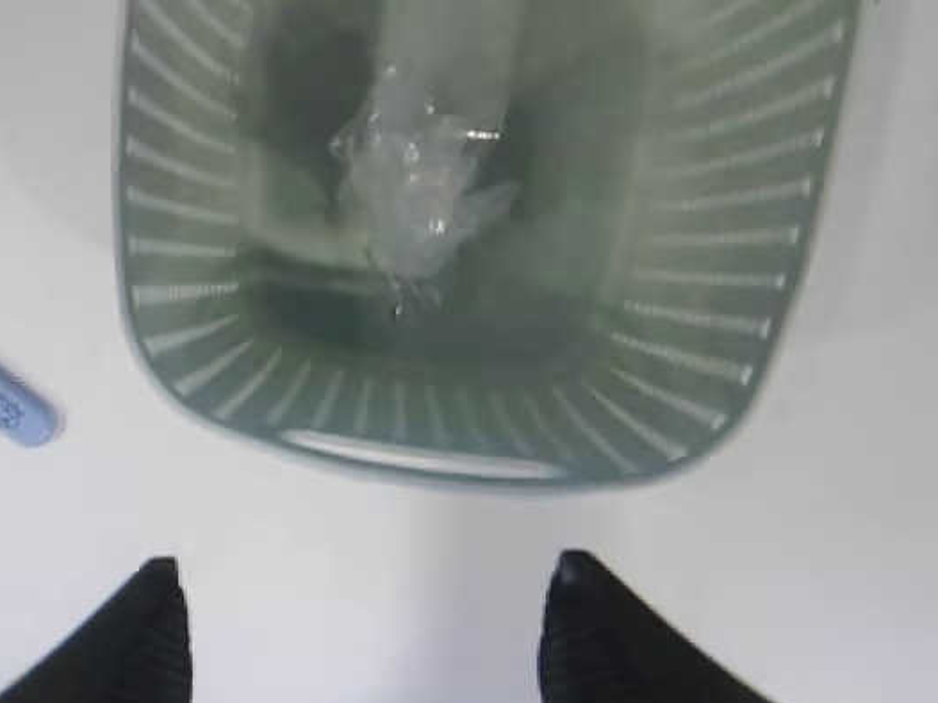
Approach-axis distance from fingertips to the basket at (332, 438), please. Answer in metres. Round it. 0.10 metres
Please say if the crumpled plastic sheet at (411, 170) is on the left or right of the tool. right
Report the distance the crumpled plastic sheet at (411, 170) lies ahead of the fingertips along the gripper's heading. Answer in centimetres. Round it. 18 centimetres
